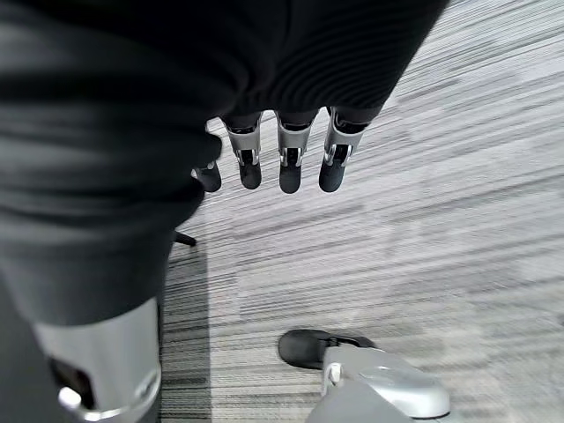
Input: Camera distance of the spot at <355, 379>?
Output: 28.1 centimetres
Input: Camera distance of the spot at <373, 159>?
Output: 58.7 centimetres
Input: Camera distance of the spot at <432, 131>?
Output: 55.5 centimetres
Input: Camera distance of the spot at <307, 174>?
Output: 63.8 centimetres
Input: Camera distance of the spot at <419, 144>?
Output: 55.7 centimetres
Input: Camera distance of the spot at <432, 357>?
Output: 46.7 centimetres
